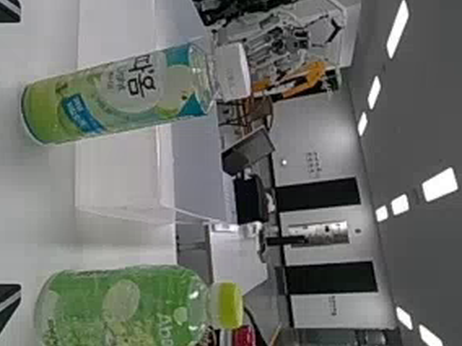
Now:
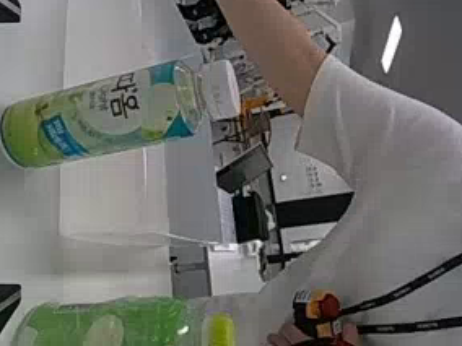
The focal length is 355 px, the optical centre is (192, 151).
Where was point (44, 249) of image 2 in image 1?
[62, 220]
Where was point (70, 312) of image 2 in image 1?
[88, 277]
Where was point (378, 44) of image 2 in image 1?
[383, 29]
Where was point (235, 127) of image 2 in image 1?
[237, 111]
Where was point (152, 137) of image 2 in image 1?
[167, 115]
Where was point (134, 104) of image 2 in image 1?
[150, 84]
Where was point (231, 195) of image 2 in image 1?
[233, 178]
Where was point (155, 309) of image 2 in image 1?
[167, 275]
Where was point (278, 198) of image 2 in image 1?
[278, 182]
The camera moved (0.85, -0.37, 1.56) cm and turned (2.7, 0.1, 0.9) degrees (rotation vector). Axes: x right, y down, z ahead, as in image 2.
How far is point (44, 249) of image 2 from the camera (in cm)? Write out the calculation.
Match in image 1: (62, 220)
Lens distortion: small
Corrected for the turn = (62, 220) rotated by (-2.7, -0.1, -0.9) degrees = (61, 240)
Disparity in x = 61 - 44 = 17 px
Pixels from centre = 61 - 192 = -131 px
Depth = (focal length * move right - pixels from centre * move ahead) / disparity = (355 * 0.85 - (-131) * 1.56) / 17 = (301.75 - (-204.36)) / 17 = 506.11 / 17 = 29.8 cm
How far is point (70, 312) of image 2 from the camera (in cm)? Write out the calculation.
Match in image 1: (88, 277)
Lens distortion: small
Corrected for the turn = (88, 277) rotated by (-2.7, -0.1, -0.9) degrees = (88, 298)
Disparity in x = 88 - 70 = 18 px
Pixels from centre = 88 - 192 = -104 px
Depth = (focal length * move right - pixels from centre * move ahead) / disparity = (355 * 0.85 - (-104) * 1.56) / 18 = (301.75 - (-162.24)) / 18 = 463.99 / 18 = 25.8 cm
